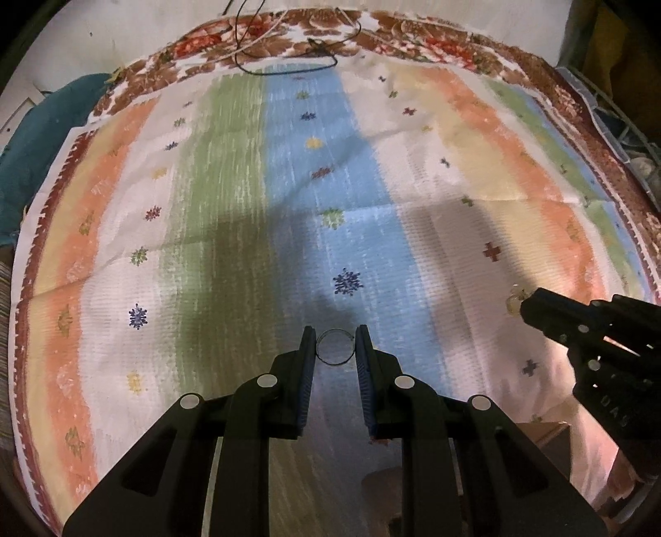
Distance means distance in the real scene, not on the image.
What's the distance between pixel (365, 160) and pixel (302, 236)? Looks like 4.4 in.
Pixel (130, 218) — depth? It's about 8.3 in away.
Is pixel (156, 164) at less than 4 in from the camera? no
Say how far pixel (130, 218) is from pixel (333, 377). That's roughly 10.5 in.
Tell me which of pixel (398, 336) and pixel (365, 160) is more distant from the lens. The more distant is pixel (365, 160).
